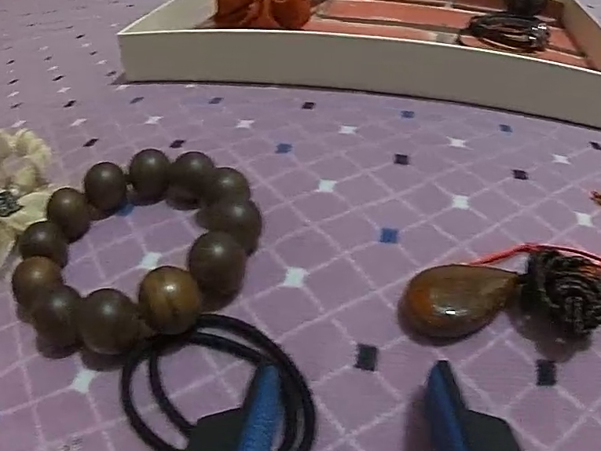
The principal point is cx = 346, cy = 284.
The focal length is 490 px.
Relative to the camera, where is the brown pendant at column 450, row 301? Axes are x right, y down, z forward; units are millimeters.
(30, 13, 139)

